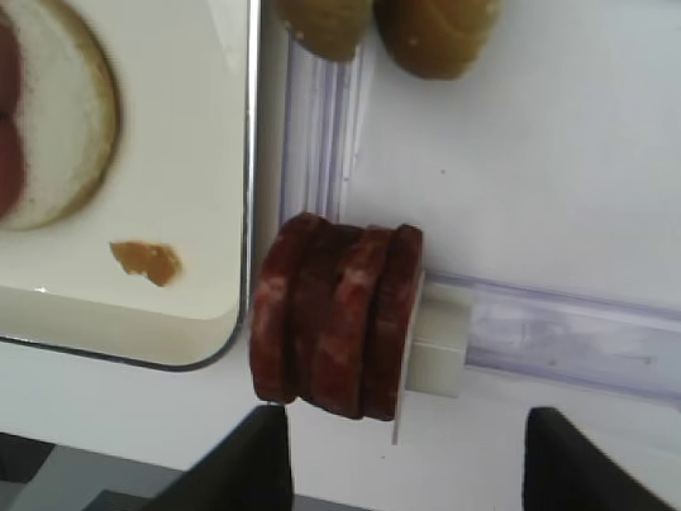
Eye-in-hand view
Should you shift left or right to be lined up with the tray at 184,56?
left

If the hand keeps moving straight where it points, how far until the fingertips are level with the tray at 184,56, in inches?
4.9

